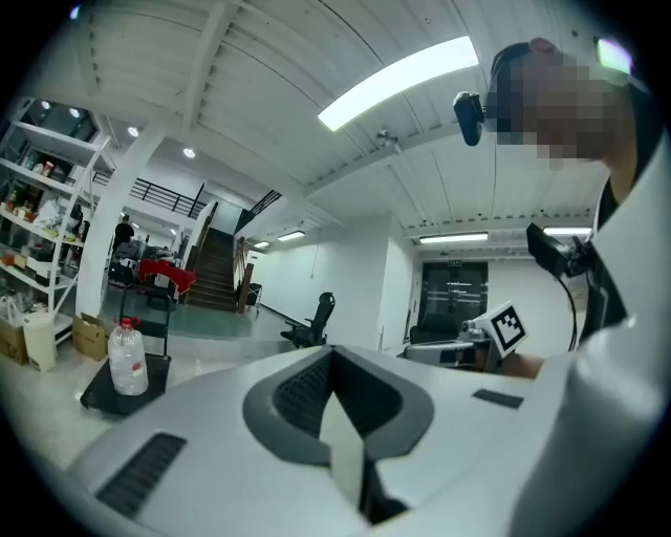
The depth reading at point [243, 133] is 4.9 ft.
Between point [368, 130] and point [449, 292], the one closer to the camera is point [368, 130].
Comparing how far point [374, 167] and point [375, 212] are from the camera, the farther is point [375, 212].
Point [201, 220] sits 10.9 ft from the camera.
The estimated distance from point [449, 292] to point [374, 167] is 13.3 ft.
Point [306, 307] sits 12.2 ft from the camera.
